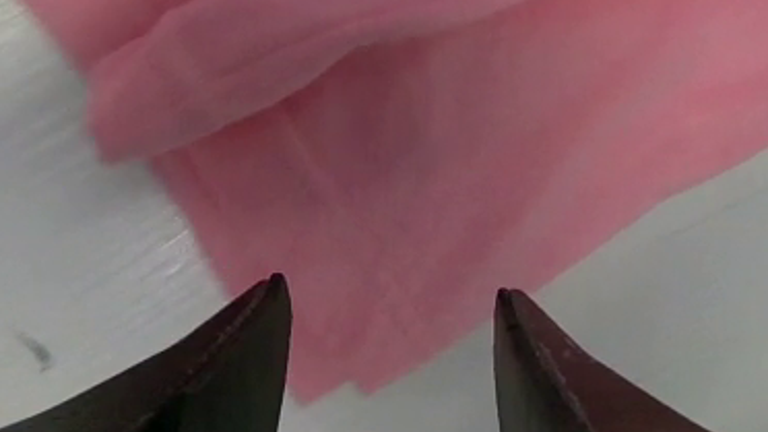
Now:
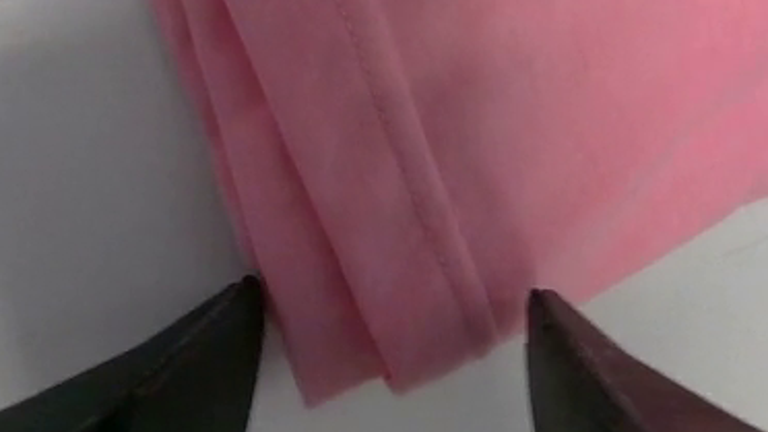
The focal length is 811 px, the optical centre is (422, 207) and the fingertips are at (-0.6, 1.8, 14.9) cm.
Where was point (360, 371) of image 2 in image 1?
[334, 374]
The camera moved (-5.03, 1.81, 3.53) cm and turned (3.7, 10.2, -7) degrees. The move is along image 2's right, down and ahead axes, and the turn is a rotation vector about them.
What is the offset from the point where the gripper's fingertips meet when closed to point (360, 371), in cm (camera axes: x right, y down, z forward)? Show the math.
Same point in image 1: (334, 374)
Lens distortion: small
Without the rotation = (334, 374) rotated by (-3.7, -10.2, 7) degrees = (157, 415)
Disparity in x = 157 - 360 = -203 px
Pixels from centre = 157 - 422 = -265 px
Depth = (focal length * move right - pixels from centre * move ahead) / disparity = (811 * (-5.03) - (-265) * 3.53) / (-203) = (-4079.33 - (-935.45)) / (-203) = -3143.88 / (-203) = 15.5 cm
Right of the camera = (x - centre x) * depth / focal length = (360 - 422) * 15.5 / 811 = -1.2 cm
Down from the camera = (y - centre y) * depth / focal length = (371 - 207) * 15.5 / 811 = 3.1 cm
From the fingertips = (right, down, depth) - fingertips = (-1.2, 3.1, 15.5) - (-0.6, 1.8, 14.9) = (-0.6, 1.3, 0.6) cm
Between the fingers? maybe
